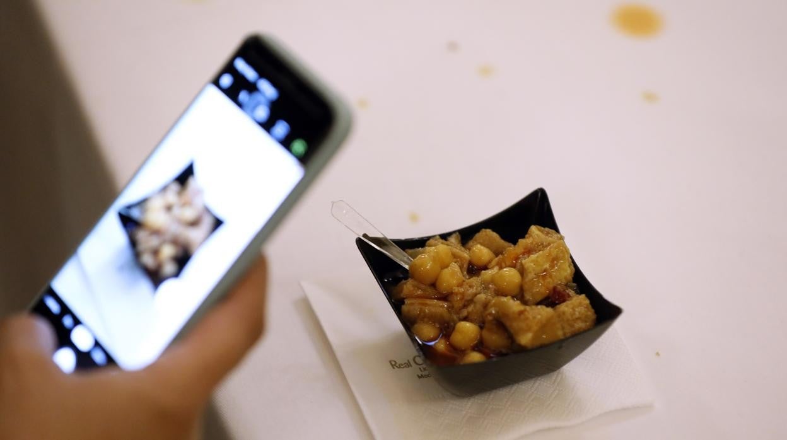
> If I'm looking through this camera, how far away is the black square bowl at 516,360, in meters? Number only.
0.32
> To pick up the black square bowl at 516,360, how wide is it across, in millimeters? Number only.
72
